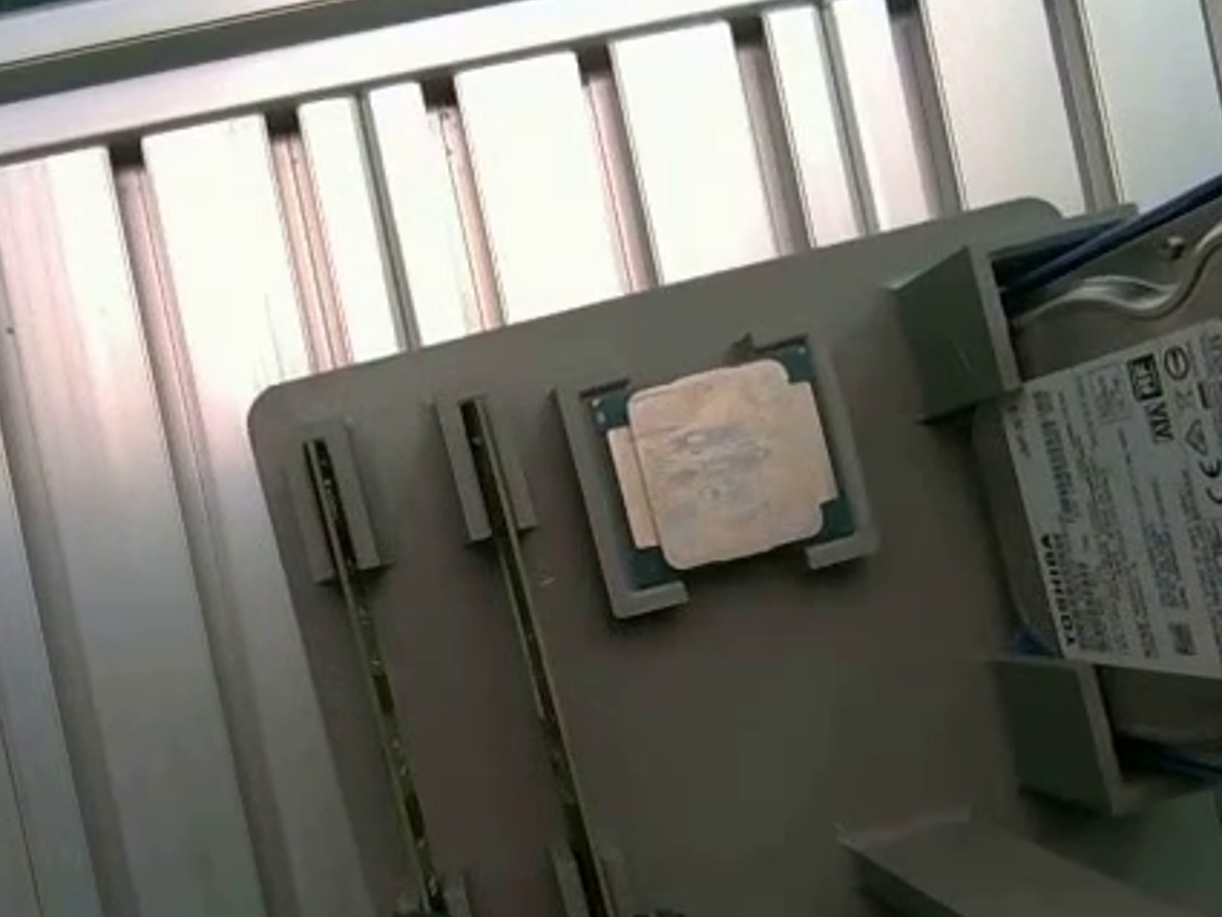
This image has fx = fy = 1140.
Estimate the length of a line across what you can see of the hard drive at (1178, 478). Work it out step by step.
Actual size ≈ 10.7 cm
Edge pixels: (1178, 202), (1178, 766)
Size in the image = 766 − 202 = 564 px
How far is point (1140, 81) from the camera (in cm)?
28.4
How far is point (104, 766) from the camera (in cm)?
28.1
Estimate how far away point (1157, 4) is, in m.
0.285
